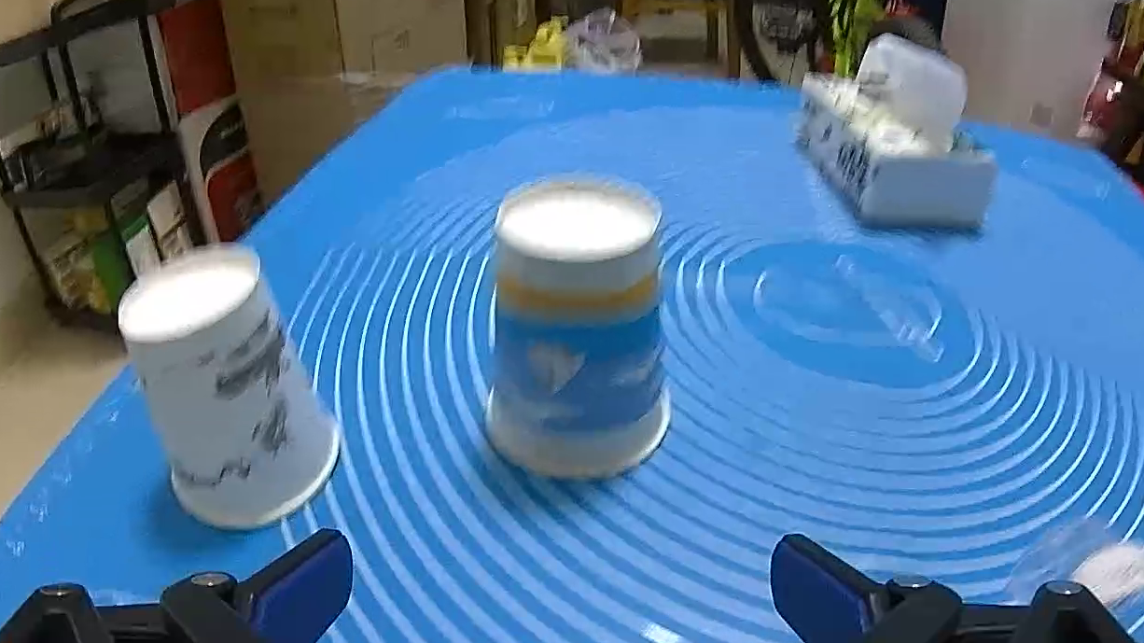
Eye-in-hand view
Operator: Need the blue-and-yellow paper cup seen at column 579, row 328's length.
Robot: about 10.0 cm
Operator: How far off is the blue-and-yellow paper cup seen at column 579, row 328 from whoever took this picture?
Robot: about 20.4 cm
Operator: Does the width of the blue-and-yellow paper cup seen at column 579, row 328 exceed 10 cm? (yes/no)
Robot: no
Operator: I want to know how far the white printed paper cup seen at column 228, row 384 is from the camera.
Robot: about 18.9 cm
Operator: Which sits closer to the camera, the tissue box or the black shelf rack, in this frame?
Robot: the tissue box
